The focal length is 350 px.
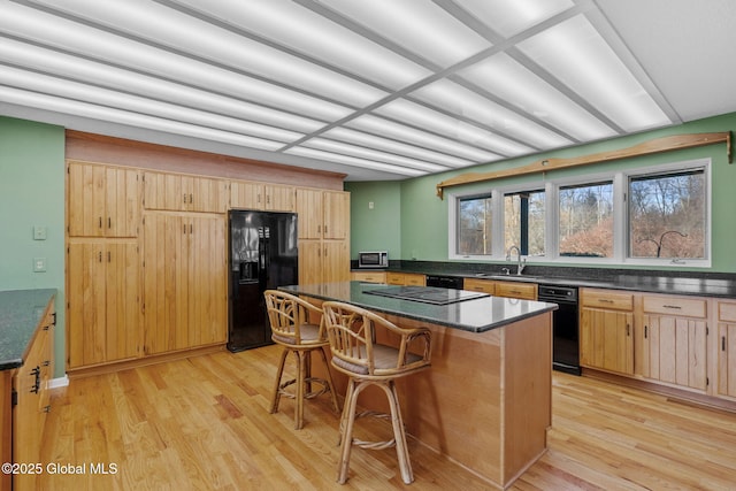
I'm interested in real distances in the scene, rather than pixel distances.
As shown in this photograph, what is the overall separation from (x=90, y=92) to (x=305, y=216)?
2.83 metres

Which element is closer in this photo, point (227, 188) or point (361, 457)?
point (361, 457)

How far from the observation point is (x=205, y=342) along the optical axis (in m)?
4.19

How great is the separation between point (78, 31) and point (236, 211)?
2.54 m

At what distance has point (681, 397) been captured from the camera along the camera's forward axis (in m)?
2.94

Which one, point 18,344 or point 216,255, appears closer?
point 18,344

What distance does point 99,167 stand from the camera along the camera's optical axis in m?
3.56

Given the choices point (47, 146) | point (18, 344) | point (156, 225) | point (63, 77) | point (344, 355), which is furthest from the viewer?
point (156, 225)

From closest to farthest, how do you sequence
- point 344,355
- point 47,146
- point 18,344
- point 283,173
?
point 18,344
point 344,355
point 47,146
point 283,173

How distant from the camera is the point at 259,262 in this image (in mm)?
4461

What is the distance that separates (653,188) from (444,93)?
2.68 meters

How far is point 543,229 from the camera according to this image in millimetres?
4539

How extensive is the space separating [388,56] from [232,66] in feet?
3.16

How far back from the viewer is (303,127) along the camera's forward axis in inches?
130

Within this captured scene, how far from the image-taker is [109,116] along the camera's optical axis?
301 cm

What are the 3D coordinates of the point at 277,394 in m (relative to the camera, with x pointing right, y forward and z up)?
(-0.69, 2.70, -1.14)

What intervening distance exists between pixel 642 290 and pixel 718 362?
70cm

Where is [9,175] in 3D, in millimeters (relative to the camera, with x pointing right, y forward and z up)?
(-3161, 3129, 619)

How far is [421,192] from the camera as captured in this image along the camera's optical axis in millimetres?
5898

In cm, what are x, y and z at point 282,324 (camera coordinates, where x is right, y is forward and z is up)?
(-62, 255, -57)

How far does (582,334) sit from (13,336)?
4.13 metres

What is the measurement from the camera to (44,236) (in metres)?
3.25
